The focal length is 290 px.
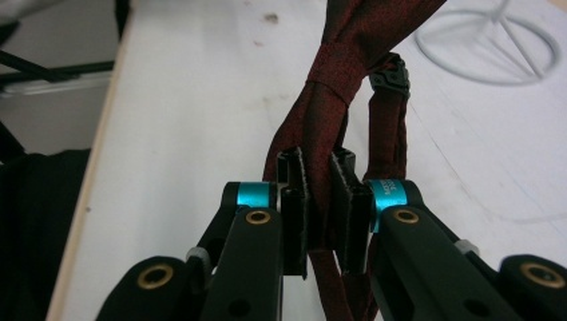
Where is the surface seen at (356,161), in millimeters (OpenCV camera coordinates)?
(55, 0, 219)

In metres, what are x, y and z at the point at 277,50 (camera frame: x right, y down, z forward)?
(-0.006, -0.118, 0.309)

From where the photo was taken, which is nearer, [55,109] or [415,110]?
[415,110]

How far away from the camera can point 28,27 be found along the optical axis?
5.691 feet

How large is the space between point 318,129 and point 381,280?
4.7 centimetres

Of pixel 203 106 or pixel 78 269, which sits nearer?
pixel 78 269

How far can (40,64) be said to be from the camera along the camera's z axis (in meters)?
1.51

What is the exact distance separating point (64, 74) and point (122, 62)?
58.57 inches

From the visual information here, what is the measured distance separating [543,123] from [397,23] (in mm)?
228

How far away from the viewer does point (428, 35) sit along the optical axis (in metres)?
0.32

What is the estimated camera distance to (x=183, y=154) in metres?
0.23

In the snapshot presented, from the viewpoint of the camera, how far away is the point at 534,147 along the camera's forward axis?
8.66 inches

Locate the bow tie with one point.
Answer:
(338, 80)

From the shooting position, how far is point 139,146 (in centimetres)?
23.5

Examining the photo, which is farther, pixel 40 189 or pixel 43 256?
pixel 40 189

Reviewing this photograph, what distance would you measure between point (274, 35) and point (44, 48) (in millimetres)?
1883

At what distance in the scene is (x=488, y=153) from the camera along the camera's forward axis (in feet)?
0.72

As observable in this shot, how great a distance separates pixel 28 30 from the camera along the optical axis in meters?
1.72
